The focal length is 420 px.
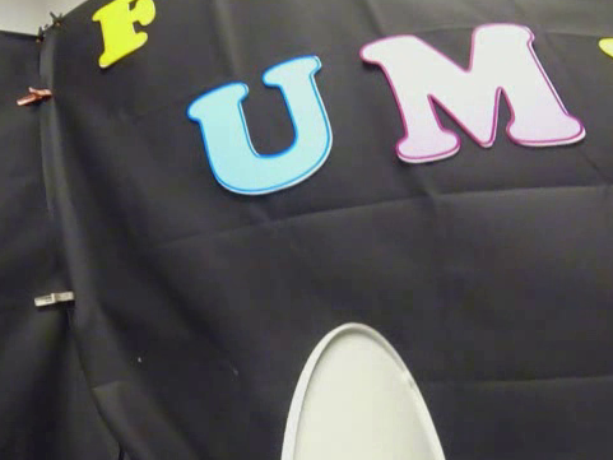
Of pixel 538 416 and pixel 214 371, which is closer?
pixel 538 416

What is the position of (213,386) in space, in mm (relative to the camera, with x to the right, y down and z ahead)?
(-225, 430, 927)

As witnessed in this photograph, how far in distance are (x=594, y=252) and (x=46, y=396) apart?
1.327 metres

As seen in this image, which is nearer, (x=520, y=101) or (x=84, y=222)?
(x=520, y=101)

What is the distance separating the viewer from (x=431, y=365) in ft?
2.438

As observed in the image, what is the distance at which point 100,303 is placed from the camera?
104.9cm

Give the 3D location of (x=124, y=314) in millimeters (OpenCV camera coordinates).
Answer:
(-487, 240, 1022)

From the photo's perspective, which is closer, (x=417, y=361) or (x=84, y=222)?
(x=417, y=361)

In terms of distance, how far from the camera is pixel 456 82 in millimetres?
739

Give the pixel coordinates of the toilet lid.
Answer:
(358, 421)

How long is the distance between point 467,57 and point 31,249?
1179 millimetres

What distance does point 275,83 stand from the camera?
869mm

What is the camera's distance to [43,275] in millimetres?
990

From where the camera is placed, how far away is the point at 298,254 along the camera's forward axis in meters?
0.842

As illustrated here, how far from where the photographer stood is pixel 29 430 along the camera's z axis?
0.789 m

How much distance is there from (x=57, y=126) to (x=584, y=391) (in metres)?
1.566

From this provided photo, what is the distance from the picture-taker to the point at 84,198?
3.493 ft

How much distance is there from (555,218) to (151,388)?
3.545ft
